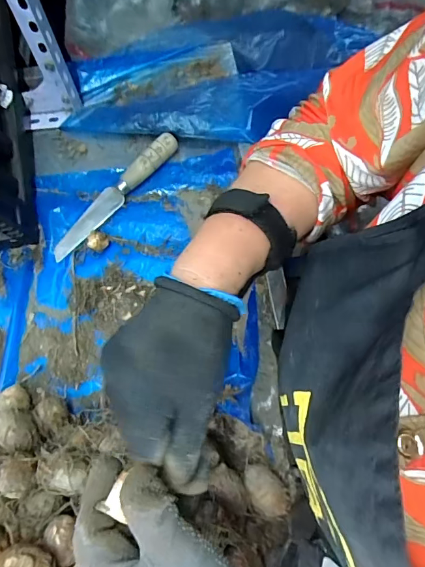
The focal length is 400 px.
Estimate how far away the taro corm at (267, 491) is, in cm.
38.3
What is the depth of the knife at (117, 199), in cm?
48.8
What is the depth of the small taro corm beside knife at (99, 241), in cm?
47.2
